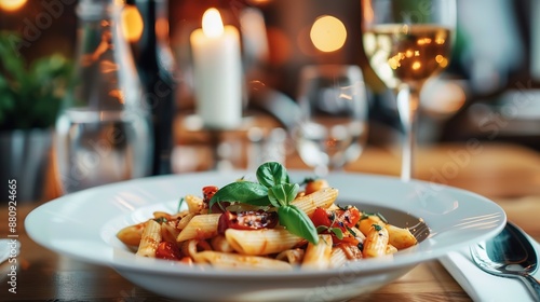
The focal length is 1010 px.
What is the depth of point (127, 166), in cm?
84.2
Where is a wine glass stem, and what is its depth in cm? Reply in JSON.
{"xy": [408, 126], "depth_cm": 82.1}
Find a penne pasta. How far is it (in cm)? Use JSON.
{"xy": [266, 228], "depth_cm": 61.5}
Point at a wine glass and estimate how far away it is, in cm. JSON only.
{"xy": [331, 117], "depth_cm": 91.6}
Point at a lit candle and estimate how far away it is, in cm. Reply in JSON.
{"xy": [217, 72], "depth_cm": 102.5}
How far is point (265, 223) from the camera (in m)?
0.62
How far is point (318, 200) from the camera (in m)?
0.66
